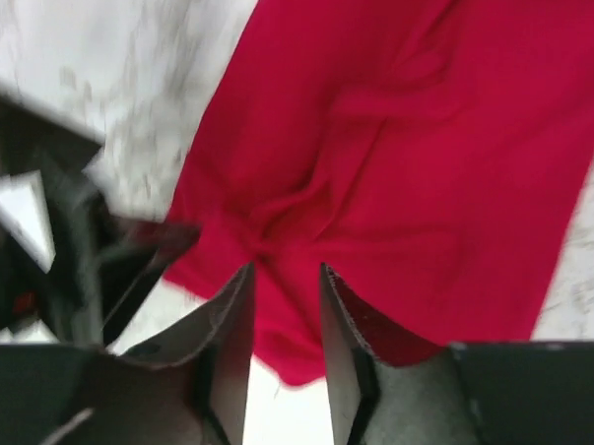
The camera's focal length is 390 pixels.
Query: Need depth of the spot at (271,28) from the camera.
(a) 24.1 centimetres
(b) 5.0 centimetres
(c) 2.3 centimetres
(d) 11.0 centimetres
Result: a
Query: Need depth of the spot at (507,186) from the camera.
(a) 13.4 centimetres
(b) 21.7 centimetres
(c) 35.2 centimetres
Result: b
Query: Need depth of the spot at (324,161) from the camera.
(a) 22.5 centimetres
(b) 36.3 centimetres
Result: a
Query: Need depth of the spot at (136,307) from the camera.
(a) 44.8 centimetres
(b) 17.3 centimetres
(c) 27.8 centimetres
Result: b
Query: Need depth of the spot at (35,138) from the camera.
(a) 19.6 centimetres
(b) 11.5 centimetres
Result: a
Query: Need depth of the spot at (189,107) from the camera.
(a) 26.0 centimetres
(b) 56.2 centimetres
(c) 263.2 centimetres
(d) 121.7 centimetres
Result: a
